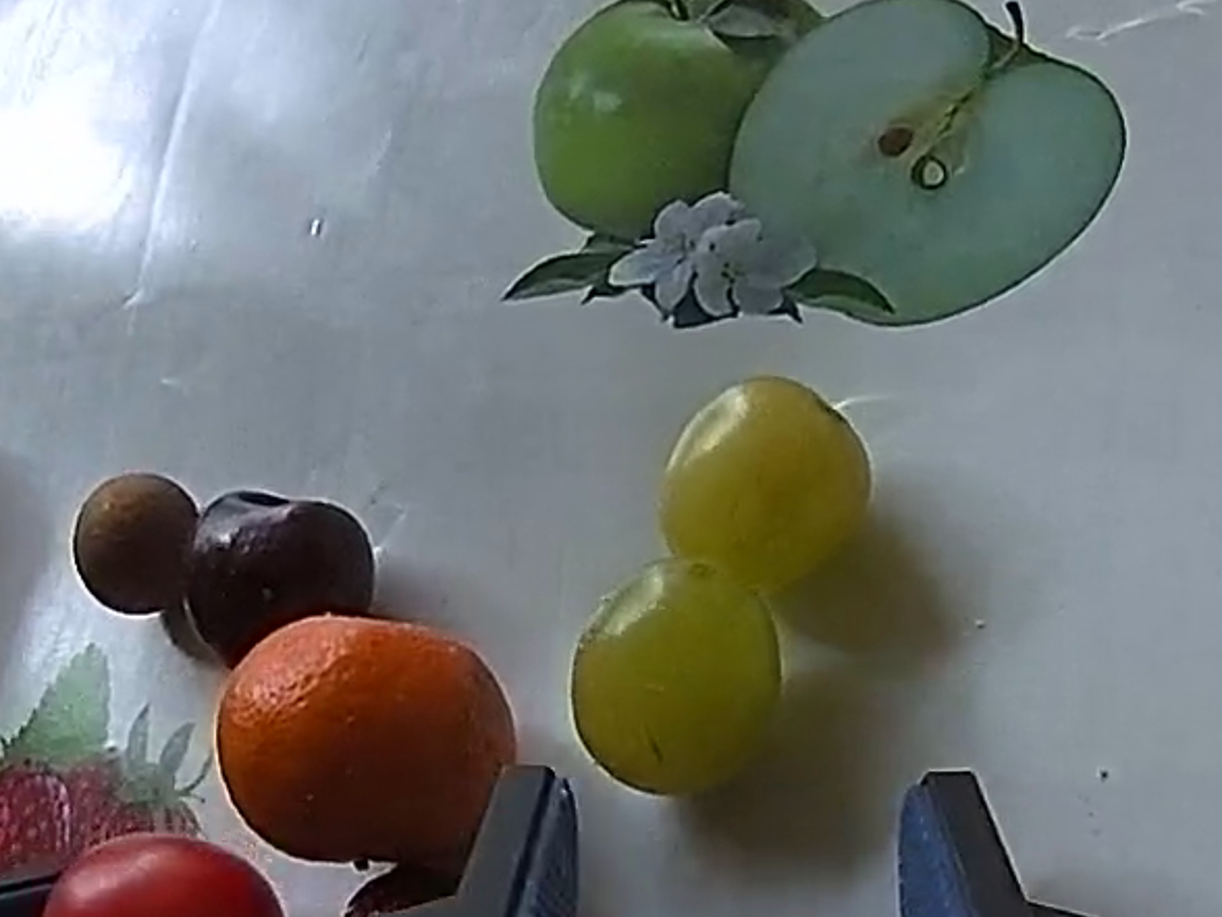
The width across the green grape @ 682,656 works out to 2.3cm.
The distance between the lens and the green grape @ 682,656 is 13.5cm.
